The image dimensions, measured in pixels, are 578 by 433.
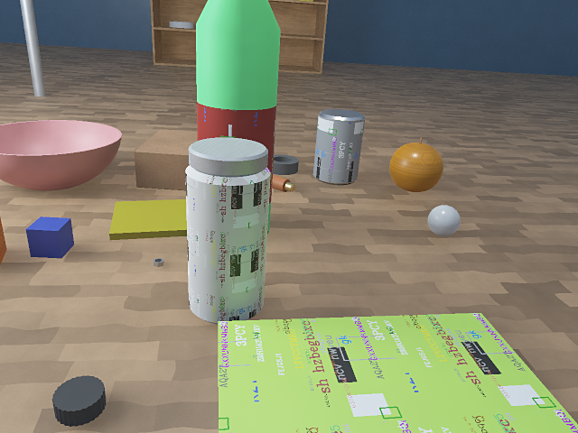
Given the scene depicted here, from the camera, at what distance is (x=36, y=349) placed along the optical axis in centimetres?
35.6

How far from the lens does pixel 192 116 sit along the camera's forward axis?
114.1 centimetres

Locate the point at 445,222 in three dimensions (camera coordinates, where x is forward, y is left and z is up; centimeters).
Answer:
(57.2, -19.4, -0.7)

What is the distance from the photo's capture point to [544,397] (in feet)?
1.070

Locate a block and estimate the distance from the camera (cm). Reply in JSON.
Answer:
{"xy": [50, 237], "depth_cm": 47.2}

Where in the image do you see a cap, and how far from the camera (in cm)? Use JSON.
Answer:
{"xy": [79, 400], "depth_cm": 29.7}

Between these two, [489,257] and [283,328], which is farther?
[489,257]

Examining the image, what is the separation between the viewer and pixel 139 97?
1320 mm

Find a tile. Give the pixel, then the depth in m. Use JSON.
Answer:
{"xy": [148, 219], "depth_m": 0.563}

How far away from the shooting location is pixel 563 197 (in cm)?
76.9

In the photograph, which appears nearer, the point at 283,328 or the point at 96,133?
the point at 283,328

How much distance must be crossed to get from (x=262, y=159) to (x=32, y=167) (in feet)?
1.247

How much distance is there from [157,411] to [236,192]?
160 mm

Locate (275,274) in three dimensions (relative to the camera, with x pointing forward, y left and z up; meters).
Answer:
(0.481, 0.015, -0.061)

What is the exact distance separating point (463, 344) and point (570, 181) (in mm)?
630

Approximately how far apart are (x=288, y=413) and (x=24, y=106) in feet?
3.644

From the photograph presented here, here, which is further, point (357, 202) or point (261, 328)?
point (357, 202)

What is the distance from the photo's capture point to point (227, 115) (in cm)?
47.8

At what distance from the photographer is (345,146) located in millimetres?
719

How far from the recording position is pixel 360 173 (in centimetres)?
81.3
